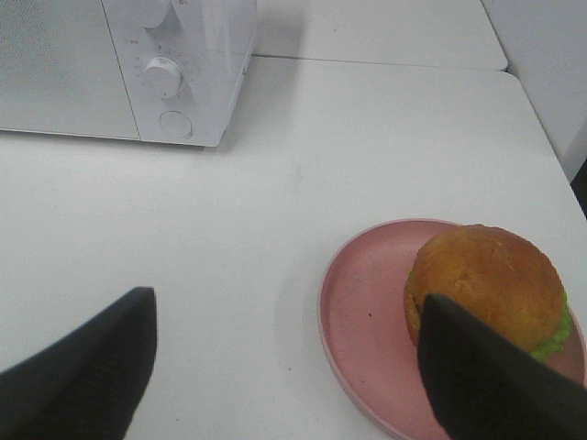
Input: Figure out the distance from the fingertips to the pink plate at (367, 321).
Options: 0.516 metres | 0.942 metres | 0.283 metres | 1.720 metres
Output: 0.283 metres
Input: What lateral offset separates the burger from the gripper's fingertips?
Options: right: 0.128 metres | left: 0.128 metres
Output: right: 0.128 metres
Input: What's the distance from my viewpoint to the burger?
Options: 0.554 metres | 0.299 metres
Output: 0.299 metres
